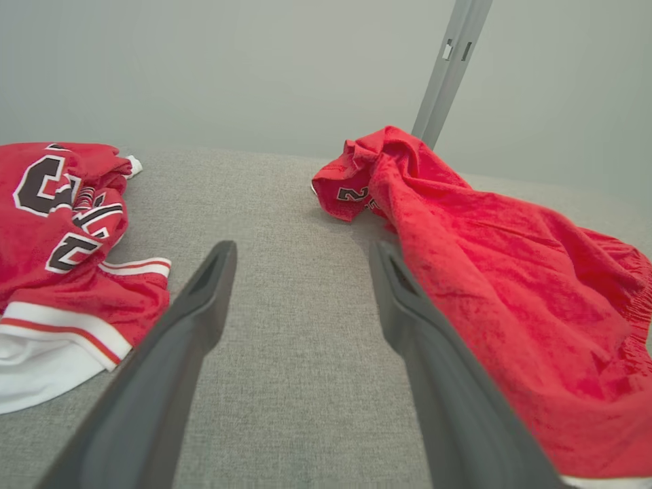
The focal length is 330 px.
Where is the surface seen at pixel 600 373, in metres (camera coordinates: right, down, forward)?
(0.165, 0.078, 0.210)

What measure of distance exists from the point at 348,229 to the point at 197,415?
194 mm

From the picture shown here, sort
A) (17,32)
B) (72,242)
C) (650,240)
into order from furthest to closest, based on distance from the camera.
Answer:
1. (17,32)
2. (650,240)
3. (72,242)

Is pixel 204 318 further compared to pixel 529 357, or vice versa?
pixel 529 357

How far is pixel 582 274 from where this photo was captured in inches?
10.26

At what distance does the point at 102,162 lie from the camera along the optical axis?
9.63 inches

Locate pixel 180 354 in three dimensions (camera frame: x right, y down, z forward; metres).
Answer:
(-0.030, 0.023, 0.066)

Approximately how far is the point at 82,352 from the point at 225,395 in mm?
84

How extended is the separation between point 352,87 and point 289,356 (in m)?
0.615

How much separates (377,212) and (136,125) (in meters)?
0.595

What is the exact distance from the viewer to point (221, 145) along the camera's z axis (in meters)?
0.706

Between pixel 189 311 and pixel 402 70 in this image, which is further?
pixel 402 70

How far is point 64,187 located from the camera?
0.181 meters

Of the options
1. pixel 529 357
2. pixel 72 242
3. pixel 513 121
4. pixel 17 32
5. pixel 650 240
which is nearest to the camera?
pixel 72 242

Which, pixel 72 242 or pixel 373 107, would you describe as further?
pixel 373 107

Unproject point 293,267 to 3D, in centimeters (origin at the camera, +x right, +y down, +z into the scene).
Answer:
(-2.6, 1.8, 25.7)

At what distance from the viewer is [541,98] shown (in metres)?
0.743

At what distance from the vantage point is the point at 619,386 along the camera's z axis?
0.205 m

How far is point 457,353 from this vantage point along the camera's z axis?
0.071 m

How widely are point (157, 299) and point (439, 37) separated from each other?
0.697 m

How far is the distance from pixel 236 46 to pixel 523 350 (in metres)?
0.649

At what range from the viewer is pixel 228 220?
28.7 centimetres

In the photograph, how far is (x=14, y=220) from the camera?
177 millimetres
